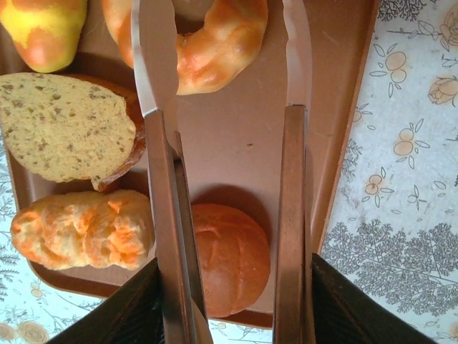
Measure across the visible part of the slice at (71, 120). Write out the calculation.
Actual size ≈ 8.0 cm
Opposite edges: (68, 180), (74, 75)
Size in the image = √((74 − 68)² + (180 − 75)²) = 105 px
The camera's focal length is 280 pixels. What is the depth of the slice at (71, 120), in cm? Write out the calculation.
Depth = focal length × actual size ÷ size in the image = 280 × 8.0 ÷ 105 = 21.3 cm
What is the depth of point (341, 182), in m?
0.21
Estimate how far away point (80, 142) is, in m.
0.20
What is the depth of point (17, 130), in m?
0.21
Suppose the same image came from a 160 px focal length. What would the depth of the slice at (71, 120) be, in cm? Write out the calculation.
Depth = focal length × actual size ÷ size in the image = 160 × 8.0 ÷ 105 = 12.2 cm
